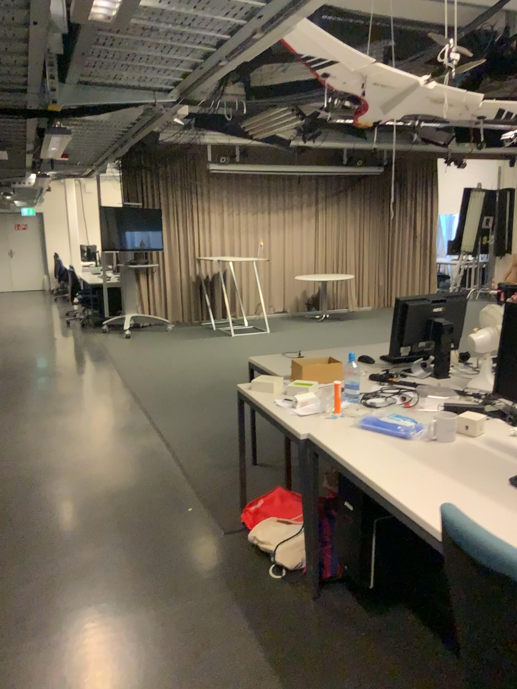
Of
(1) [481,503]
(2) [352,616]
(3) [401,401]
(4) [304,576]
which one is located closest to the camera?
(1) [481,503]

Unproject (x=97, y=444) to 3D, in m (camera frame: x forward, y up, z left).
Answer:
(4.18, -0.78, 1.17)

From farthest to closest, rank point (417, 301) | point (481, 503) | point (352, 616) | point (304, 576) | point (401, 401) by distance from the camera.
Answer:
point (417, 301) > point (401, 401) > point (304, 576) > point (352, 616) > point (481, 503)

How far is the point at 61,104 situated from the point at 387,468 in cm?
209

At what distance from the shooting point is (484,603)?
1.16m

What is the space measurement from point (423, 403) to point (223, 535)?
1.21 metres

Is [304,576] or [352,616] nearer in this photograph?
[352,616]

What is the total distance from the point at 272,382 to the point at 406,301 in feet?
2.83

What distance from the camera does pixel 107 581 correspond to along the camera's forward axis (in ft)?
8.36

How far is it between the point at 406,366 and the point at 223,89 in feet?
5.50

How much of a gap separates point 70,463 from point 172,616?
1791mm

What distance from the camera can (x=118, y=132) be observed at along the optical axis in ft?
12.2

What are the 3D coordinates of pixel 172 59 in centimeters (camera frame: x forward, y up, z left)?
(209, 101, 31)

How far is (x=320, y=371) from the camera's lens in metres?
3.12

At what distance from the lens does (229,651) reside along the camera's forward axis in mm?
2145

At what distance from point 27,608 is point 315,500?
1271 mm

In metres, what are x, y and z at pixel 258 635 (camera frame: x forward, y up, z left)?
(2.22, -1.15, 0.00)

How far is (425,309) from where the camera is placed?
311cm

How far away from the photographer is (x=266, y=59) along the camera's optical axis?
7.25 feet

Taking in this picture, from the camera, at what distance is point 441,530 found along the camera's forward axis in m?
1.19

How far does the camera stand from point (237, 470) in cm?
346

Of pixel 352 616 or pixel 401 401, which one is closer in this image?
pixel 352 616
